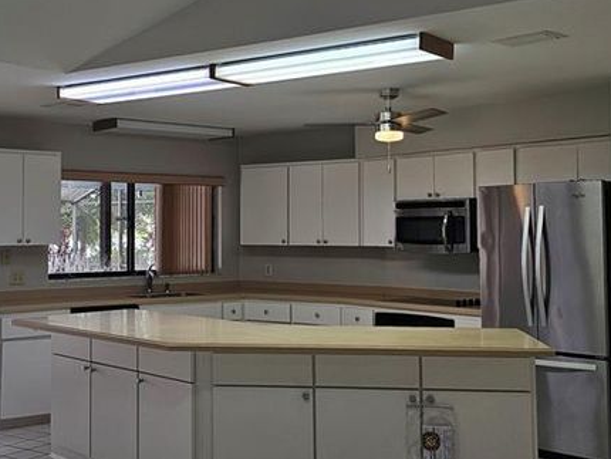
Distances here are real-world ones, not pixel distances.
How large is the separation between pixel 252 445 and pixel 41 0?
7.93ft

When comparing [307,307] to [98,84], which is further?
[307,307]

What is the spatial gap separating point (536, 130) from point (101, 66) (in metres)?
3.24

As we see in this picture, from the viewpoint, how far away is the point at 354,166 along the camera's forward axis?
24.6ft

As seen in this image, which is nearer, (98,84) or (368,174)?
(98,84)

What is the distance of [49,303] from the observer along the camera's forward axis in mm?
6600

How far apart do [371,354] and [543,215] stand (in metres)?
2.02

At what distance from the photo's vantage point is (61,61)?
459 centimetres

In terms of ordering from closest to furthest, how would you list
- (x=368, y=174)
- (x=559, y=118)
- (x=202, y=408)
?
1. (x=202, y=408)
2. (x=559, y=118)
3. (x=368, y=174)

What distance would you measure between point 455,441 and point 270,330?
1.13 metres

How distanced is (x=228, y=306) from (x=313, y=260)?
1.01 meters

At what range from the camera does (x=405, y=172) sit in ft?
23.1

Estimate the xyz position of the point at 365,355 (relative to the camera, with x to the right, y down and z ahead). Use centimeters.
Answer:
(29, 61, 413)

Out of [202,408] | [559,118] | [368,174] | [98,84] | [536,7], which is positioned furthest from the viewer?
[368,174]

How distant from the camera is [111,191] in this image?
25.3 feet

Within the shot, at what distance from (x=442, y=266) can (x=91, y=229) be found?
10.4 ft

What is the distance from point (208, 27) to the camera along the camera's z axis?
418 cm

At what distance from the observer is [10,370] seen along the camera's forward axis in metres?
6.08

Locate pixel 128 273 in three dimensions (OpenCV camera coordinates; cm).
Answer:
(-167, 42, 777)

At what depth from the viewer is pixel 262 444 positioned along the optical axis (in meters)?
4.20

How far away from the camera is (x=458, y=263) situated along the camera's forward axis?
7.17 m

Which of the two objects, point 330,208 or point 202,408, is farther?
point 330,208

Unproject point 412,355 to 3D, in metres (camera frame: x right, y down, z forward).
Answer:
(0.50, 0.60, 4.08)
